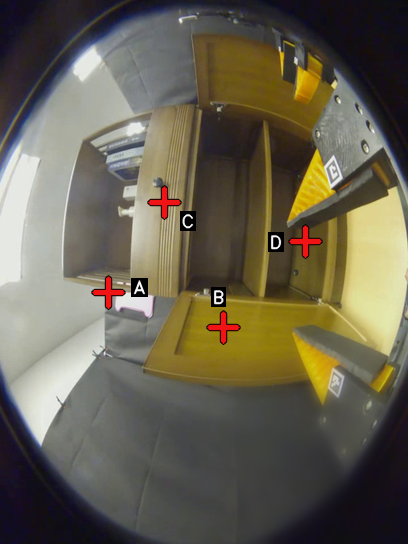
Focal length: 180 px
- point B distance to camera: 31.3 cm.
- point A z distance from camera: 117.3 cm.
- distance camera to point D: 66.5 cm.
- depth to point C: 44.0 cm.
